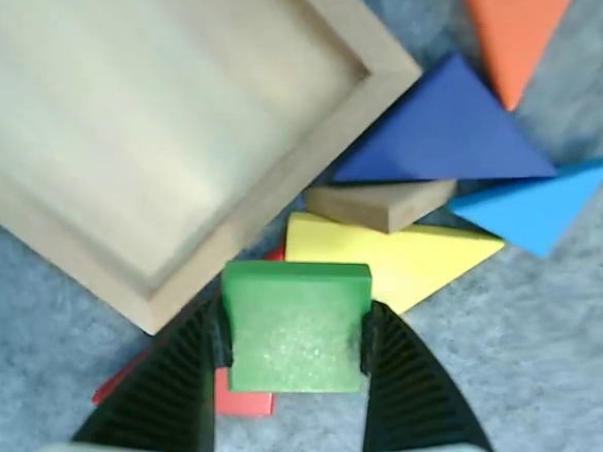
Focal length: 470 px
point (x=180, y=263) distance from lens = 154 millimeters.
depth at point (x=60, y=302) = 166 millimeters.
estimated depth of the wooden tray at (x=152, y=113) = 137 millimeters.
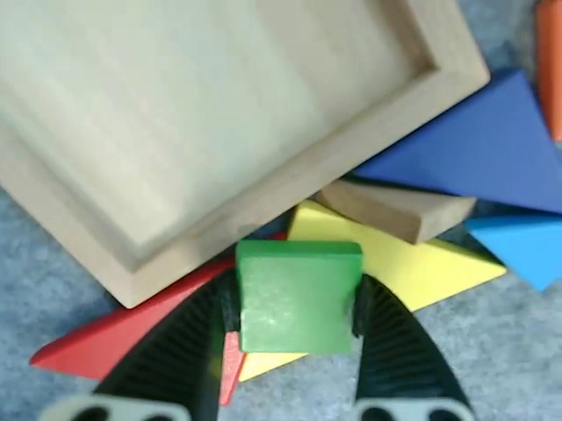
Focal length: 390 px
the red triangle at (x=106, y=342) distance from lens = 128 millimeters.
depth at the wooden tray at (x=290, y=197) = 109 millimeters.
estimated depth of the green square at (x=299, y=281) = 109 millimeters.
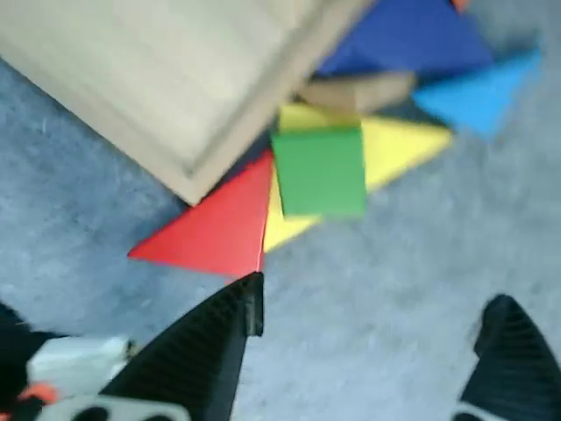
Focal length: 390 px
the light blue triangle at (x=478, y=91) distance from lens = 146 millimeters.
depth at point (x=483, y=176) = 170 millimeters.
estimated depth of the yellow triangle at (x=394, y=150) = 162 millimeters.
